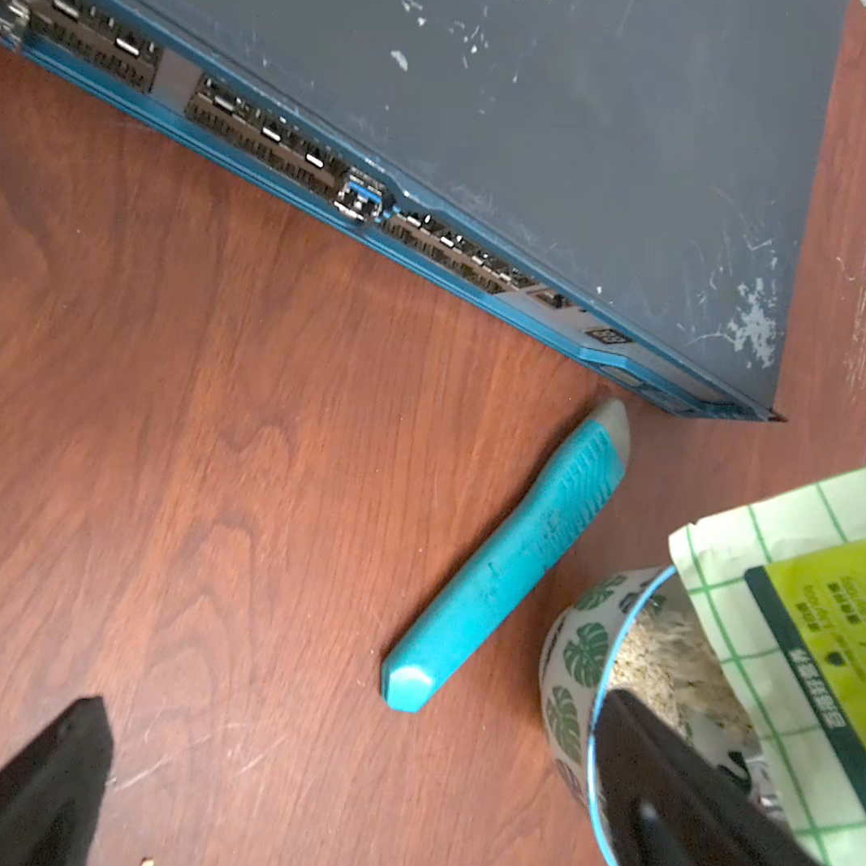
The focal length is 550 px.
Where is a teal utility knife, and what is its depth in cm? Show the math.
Pixel: (485, 592)
Edges: (391, 707), (628, 420)
Span in the image = sqrt((628 - 391)^2 + (707 - 420)^2) = 372 px
Real span: about 15.4 cm
Depth = focal length * real span / span in the image = 550 * 15.4 / 372 = 22.8 cm
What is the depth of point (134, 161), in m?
0.161
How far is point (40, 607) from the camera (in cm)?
15.3
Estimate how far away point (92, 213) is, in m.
0.156
